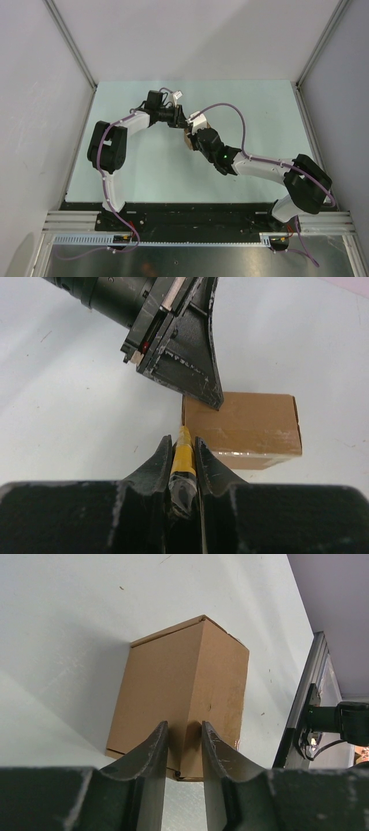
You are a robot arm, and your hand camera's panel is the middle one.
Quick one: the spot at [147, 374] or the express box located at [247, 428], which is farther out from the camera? express box located at [247, 428]
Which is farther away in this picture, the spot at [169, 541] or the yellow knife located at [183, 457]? yellow knife located at [183, 457]
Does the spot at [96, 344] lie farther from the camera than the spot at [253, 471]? Yep.
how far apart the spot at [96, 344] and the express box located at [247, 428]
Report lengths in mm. 287
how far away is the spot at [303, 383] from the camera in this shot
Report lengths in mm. 359
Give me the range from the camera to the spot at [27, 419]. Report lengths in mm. 317
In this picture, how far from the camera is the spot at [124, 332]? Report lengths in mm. 381
